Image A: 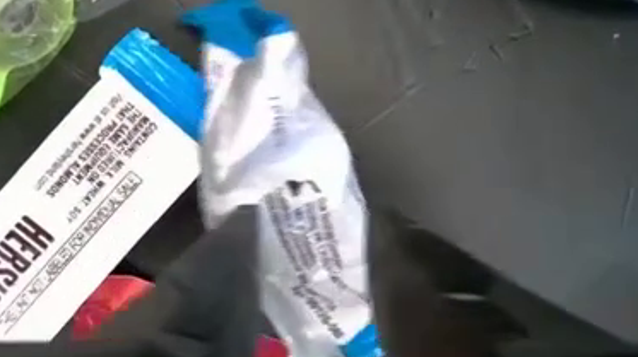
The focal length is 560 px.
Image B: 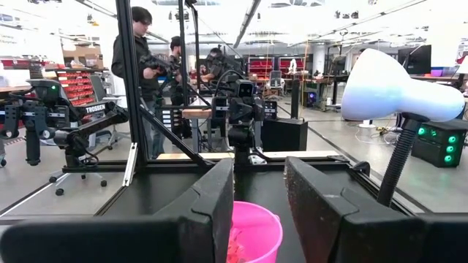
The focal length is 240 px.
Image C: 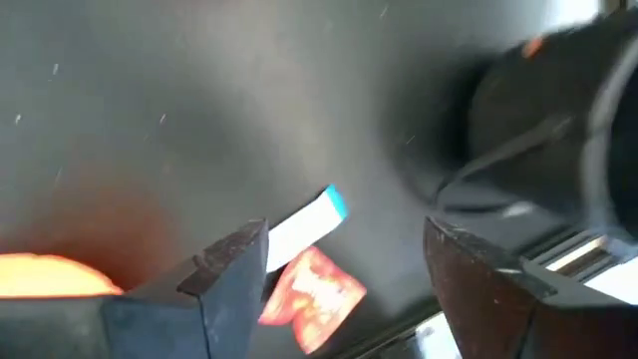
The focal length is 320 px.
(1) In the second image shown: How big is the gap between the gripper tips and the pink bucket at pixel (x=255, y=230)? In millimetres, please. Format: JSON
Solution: {"value_mm": 317}
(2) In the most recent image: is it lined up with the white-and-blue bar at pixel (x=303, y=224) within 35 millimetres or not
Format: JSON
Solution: {"value": false}
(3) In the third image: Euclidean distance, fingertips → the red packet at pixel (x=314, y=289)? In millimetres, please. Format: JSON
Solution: {"value_mm": 206}
